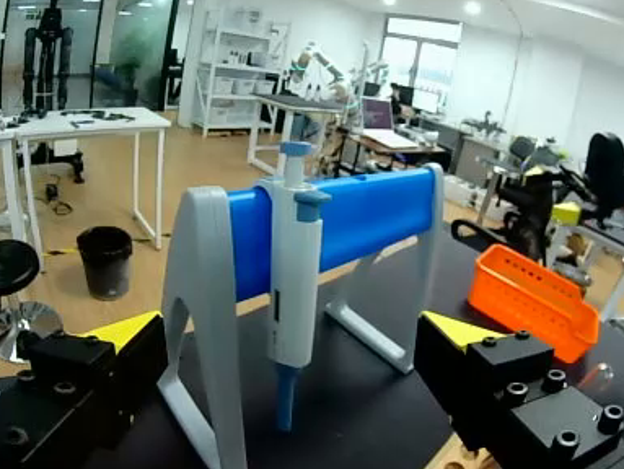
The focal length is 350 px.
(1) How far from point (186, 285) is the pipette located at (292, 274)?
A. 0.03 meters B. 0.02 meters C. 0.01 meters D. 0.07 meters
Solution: D
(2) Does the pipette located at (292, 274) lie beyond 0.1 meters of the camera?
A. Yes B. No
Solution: A
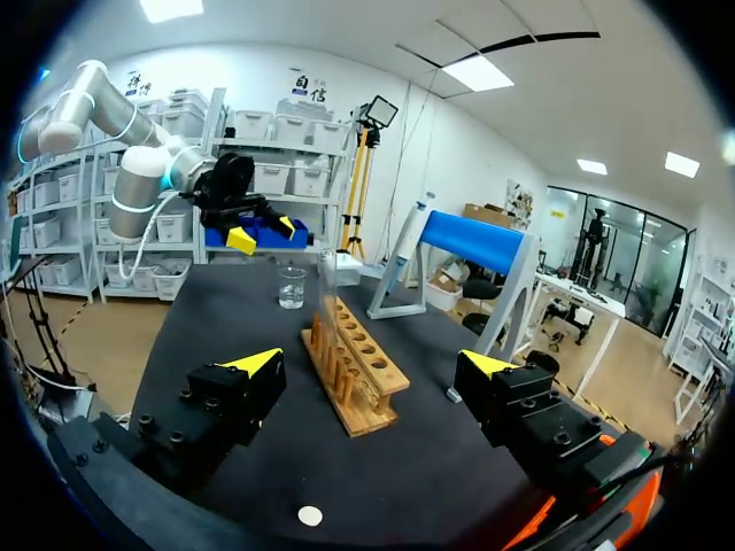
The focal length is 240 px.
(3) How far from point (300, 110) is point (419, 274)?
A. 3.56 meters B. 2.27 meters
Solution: B
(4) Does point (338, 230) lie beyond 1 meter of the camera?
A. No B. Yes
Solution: B
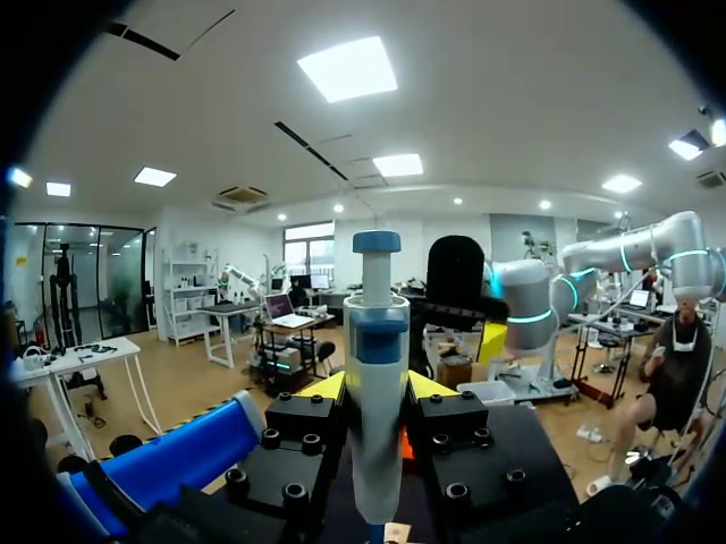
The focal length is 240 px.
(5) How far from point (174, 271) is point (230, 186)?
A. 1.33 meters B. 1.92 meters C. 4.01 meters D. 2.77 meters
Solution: B
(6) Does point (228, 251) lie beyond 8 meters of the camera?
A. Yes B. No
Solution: B
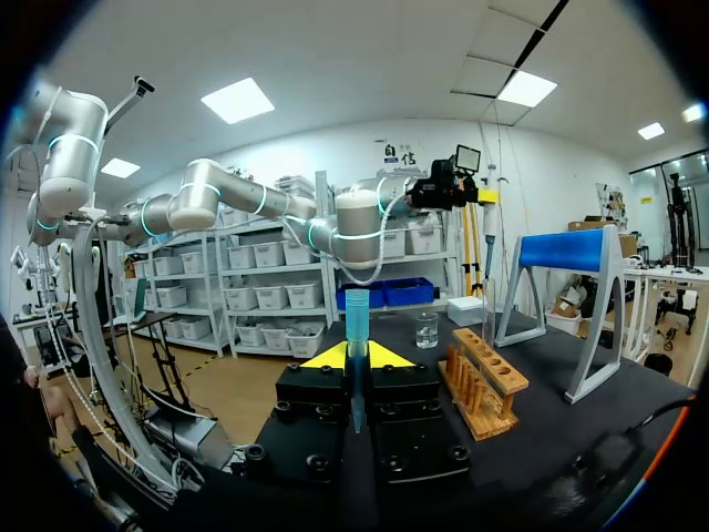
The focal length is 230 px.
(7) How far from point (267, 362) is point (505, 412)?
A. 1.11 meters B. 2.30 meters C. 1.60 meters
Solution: B
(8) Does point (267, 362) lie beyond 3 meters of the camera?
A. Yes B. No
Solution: B
